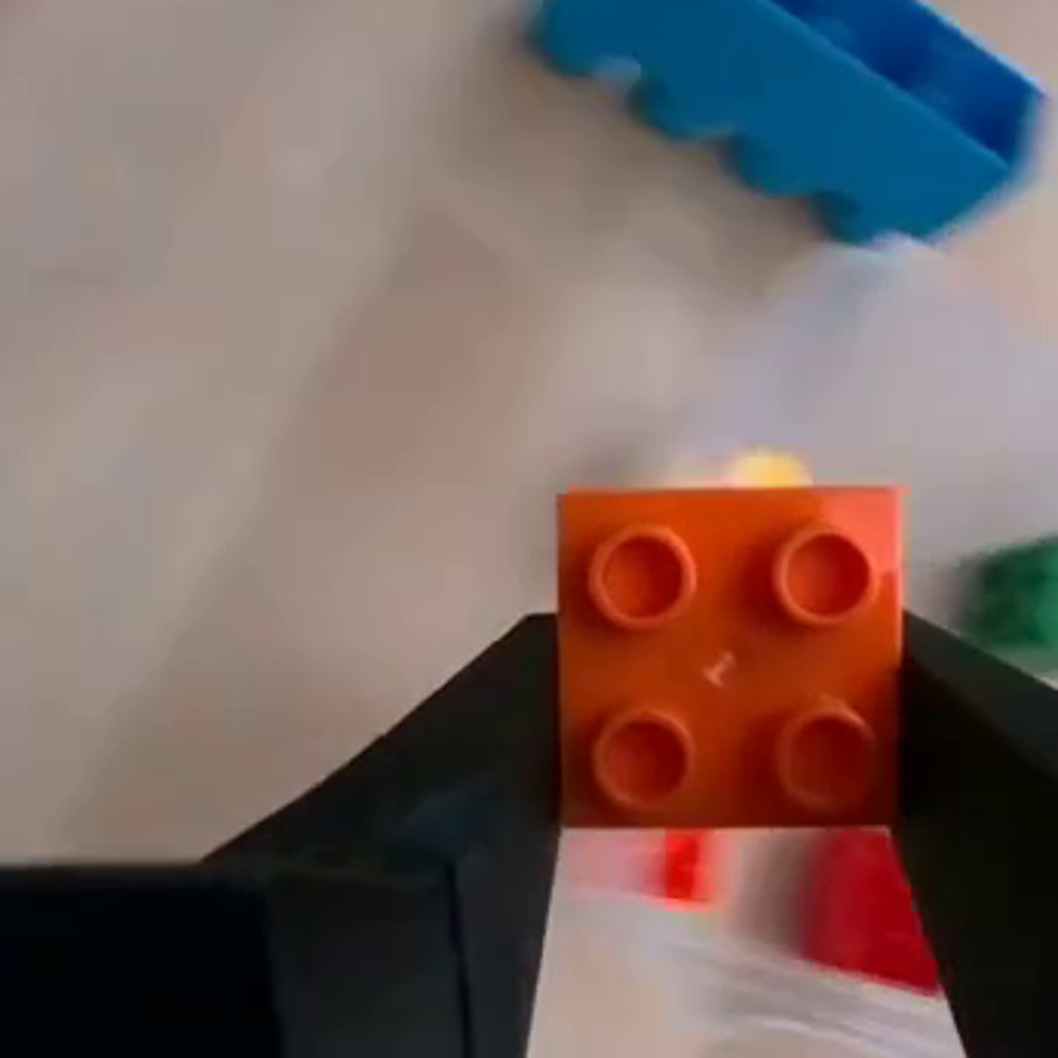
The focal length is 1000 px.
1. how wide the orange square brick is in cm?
Best guess: 3.2 centimetres.
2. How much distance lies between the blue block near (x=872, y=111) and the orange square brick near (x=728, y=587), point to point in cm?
They're about 19.4 centimetres apart.
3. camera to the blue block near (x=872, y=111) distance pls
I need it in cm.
I'd say 24.6 centimetres.
